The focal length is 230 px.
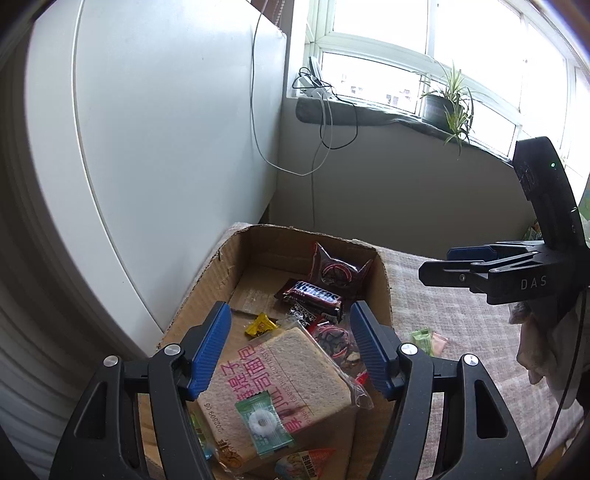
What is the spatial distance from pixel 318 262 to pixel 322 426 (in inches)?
6.74

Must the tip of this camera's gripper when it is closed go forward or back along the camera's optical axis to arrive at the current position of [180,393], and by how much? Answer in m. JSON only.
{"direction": "back", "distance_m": 0.071}

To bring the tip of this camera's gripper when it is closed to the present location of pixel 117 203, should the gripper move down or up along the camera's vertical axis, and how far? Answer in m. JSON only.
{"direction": "up", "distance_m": 0.068}

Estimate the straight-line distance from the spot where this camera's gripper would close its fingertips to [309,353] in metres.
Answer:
0.05

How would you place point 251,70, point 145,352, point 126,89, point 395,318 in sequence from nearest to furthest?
point 126,89
point 145,352
point 395,318
point 251,70

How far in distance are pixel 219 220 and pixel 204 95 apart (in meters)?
0.20

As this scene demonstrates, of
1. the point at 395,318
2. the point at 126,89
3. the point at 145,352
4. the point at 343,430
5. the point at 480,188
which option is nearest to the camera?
the point at 126,89

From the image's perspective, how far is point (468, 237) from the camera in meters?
0.69

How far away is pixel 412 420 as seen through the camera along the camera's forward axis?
0.135 feet

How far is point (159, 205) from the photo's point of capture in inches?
7.68

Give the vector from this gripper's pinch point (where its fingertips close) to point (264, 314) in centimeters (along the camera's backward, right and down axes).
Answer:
(-9.6, -2.7, 3.6)

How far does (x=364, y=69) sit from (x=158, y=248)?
144.9 cm

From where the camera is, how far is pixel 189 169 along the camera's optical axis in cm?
23.7

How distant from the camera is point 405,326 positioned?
9.44 inches

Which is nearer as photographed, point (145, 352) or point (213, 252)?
point (145, 352)

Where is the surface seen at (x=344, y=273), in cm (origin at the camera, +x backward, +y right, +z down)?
(-24.0, 5.8, 2.9)

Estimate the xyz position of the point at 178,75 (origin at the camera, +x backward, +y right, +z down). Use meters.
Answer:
(-0.157, -0.111, -0.169)

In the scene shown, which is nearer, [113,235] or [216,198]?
[113,235]

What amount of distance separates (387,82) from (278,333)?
148.5 cm

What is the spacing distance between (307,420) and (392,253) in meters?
0.29

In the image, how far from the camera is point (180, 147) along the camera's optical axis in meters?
0.21

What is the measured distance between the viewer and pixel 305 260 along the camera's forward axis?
0.28m

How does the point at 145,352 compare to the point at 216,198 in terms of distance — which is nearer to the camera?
the point at 145,352

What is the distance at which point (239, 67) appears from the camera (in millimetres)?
273

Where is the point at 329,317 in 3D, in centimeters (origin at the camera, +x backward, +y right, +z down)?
(-22.8, 4.1, 7.5)

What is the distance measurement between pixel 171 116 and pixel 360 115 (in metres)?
0.56

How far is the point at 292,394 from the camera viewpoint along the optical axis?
0.13 m
